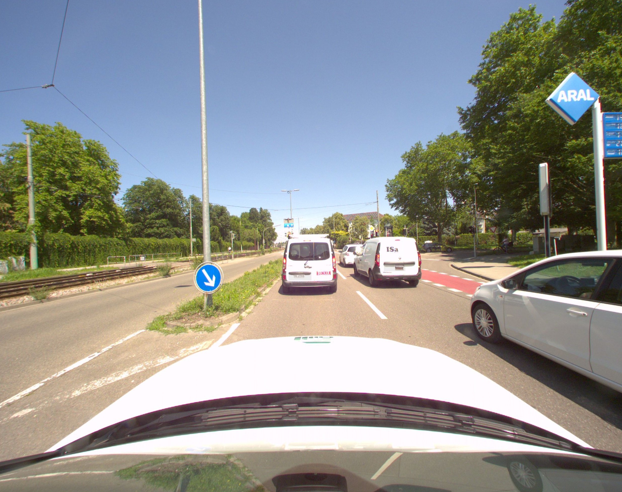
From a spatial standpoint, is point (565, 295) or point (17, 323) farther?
point (17, 323)

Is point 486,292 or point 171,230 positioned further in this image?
point 171,230

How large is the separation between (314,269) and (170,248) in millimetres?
38258

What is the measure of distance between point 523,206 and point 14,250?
3827cm

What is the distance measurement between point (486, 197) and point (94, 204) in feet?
172

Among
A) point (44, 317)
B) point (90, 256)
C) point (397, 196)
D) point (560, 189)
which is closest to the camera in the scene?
point (44, 317)

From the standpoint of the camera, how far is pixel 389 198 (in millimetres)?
43347

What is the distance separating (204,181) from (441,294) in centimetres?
714

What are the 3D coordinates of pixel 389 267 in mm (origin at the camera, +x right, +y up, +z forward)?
(2694, -741, 8392)

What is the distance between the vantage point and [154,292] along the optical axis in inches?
347

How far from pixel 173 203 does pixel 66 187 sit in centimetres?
1740

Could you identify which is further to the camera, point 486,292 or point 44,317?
point 44,317

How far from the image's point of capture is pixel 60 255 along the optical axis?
21190mm

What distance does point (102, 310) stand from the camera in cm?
651

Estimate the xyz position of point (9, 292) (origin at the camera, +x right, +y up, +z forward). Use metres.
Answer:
(-12.50, -1.91, 10.03)

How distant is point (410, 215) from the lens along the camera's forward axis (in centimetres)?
4847

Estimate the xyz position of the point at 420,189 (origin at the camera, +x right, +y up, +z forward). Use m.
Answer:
(17.27, 8.90, 38.48)

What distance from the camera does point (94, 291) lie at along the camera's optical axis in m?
9.36

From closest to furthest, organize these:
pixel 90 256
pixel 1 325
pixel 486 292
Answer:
pixel 486 292 → pixel 1 325 → pixel 90 256

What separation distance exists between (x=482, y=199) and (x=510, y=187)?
2426 centimetres

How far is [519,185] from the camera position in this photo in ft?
67.9

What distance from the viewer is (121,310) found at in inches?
247

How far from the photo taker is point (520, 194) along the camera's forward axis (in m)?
20.4
